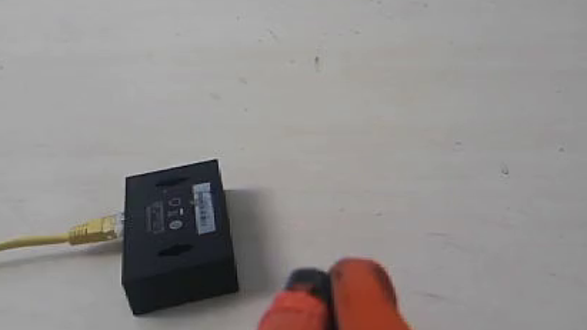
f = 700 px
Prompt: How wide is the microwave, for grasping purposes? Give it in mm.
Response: I can't tell, because I don't see any microwave.

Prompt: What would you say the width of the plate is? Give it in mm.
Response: I don't see a plate.

